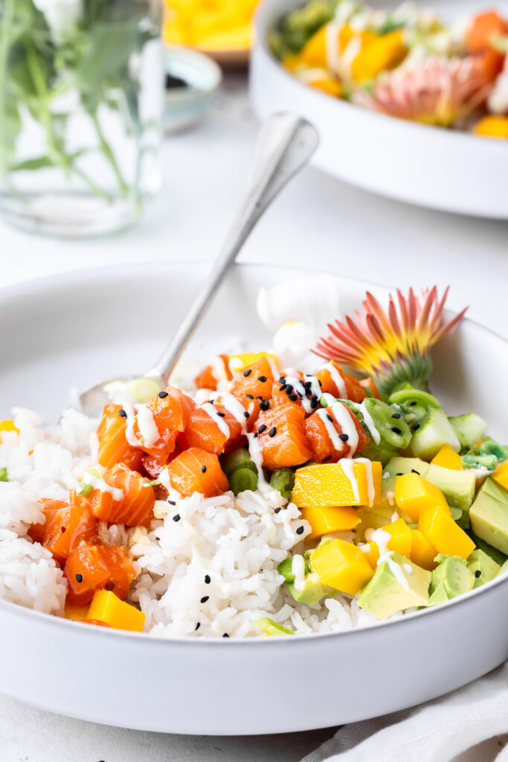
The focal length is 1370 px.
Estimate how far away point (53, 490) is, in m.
0.454
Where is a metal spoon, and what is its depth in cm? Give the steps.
Location: (259, 193)
Endpoints: (97, 413), (306, 123)
Apparent span = sqrt((306 - 97)**2 + (413 - 123)**2) = 357 px
Real span ~ 15.1 cm
Depth = focal length * real span / apparent span = 1370 * 15.1 / 357 = 57.9 cm
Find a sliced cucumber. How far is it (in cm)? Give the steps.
Location: (433, 434)
Endpoints: (419, 457), (445, 415)
Apparent span = sqrt((445 - 419)**2 + (457 - 415)**2) = 49 px
Real span ~ 1.7 cm
Depth = focal length * real span / apparent span = 1370 * 1.7 / 49 = 47.5 cm
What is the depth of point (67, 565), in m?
0.432
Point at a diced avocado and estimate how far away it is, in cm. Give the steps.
Location: (395, 586)
Endpoints: (358, 605), (430, 571)
Apparent span = sqrt((430 - 358)**2 + (605 - 571)**2) = 80 px
Real span ~ 2.4 cm
Depth = focal length * real span / apparent span = 1370 * 2.4 / 80 = 41.1 cm
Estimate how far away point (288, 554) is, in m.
0.440
